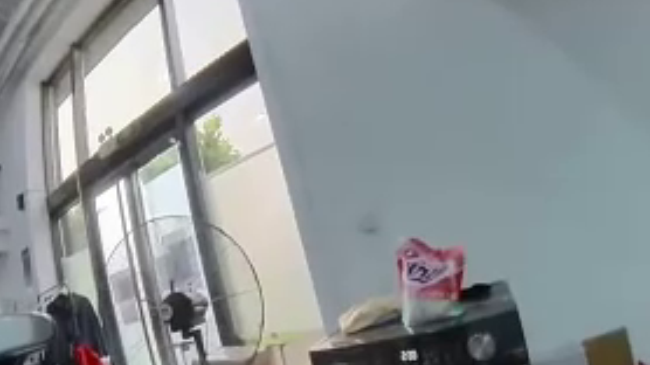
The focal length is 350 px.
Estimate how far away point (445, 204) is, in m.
1.544
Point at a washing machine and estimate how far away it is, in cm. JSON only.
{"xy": [429, 356], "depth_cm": 84.4}
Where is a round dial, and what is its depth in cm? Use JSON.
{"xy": [482, 347], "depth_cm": 77.2}
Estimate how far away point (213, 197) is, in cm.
264.5
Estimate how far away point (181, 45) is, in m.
2.800
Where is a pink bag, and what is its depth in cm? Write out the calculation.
Position in the image: (429, 267)
Edge pixels: (398, 285), (461, 285)
Size in the image = 461 − 398 = 63 px
Real size ≈ 17.9 cm
Distance = focal length × real size ÷ size in the image = 350 × 17.9 ÷ 63 = 99.4 cm
